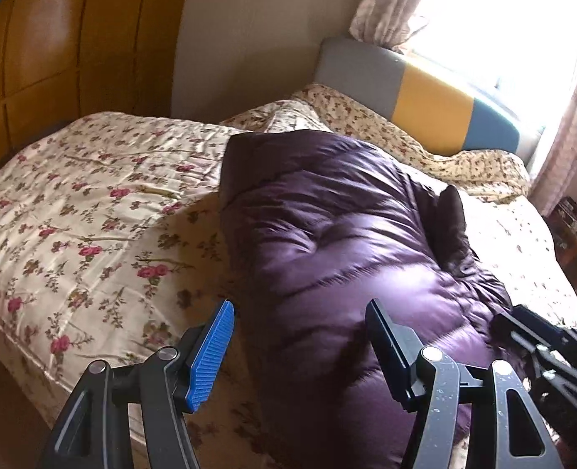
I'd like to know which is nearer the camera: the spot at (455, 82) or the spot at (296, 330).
spot at (296, 330)
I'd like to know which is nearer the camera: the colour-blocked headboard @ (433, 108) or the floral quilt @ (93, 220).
floral quilt
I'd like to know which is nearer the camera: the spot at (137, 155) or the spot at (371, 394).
spot at (371, 394)
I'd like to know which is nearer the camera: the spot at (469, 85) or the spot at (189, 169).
spot at (189, 169)
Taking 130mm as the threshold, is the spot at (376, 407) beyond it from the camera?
Nope.
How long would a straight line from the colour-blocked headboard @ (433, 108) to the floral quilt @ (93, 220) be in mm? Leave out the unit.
1229
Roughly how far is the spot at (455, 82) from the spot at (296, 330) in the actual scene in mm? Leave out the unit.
1326
